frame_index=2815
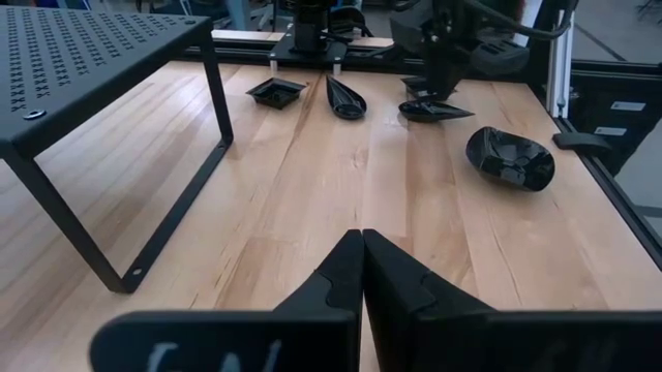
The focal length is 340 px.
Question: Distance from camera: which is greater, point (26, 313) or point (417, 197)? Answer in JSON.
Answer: {"result": "point (417, 197)"}

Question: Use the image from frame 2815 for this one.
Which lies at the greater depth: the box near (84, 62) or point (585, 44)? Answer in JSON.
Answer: {"result": "point (585, 44)"}

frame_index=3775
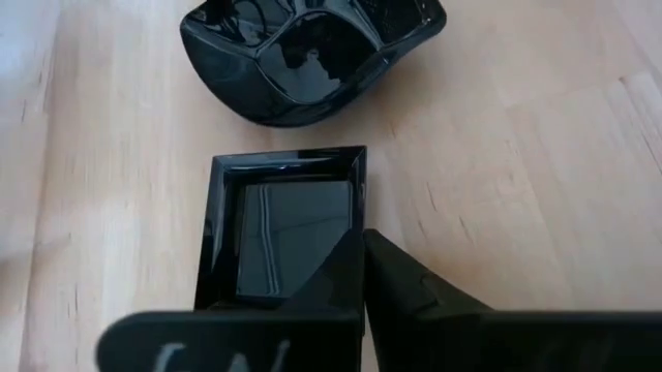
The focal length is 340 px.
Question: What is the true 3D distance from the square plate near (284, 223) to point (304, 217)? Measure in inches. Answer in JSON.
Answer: {"result_in": 0.3}

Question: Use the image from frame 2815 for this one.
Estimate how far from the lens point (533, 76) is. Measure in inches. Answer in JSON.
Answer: {"result_in": 20.6}

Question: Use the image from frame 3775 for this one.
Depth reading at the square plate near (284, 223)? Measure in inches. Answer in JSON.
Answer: {"result_in": 5.0}

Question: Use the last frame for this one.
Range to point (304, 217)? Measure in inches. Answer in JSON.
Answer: {"result_in": 4.9}

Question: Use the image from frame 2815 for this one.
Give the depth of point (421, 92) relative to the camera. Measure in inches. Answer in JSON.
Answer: {"result_in": 19.4}

